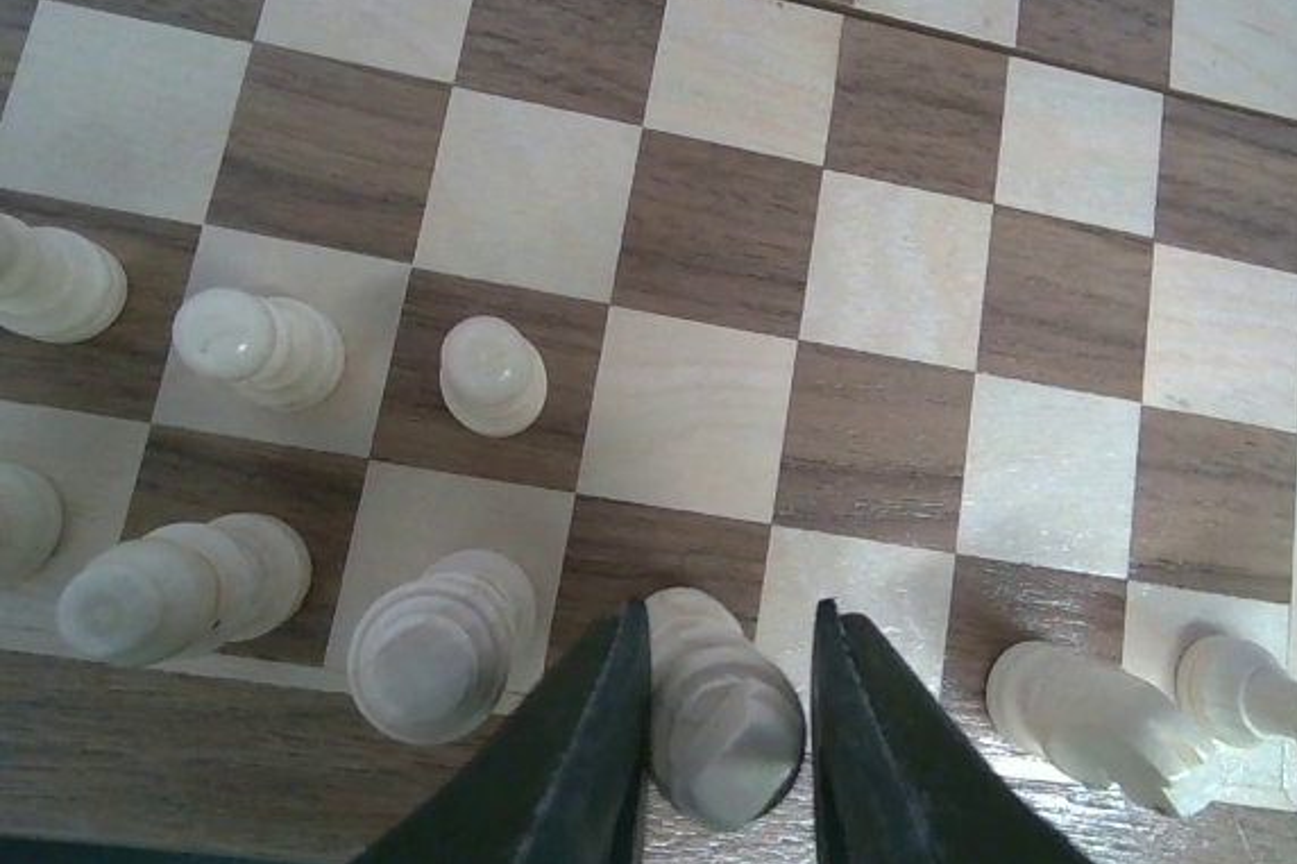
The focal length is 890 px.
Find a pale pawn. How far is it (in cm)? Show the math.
Position in the image: (62, 289)
Edges: (63, 230), (63, 343)
Span in the image = 343 − 230 = 113 px
Real span ≈ 1.6 cm
Depth = focal length × real span ÷ span in the image = 890 × 1.6 ÷ 113 = 12.6 cm
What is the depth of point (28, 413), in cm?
12.2
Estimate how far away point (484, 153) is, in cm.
13.9
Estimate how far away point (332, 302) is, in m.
0.131
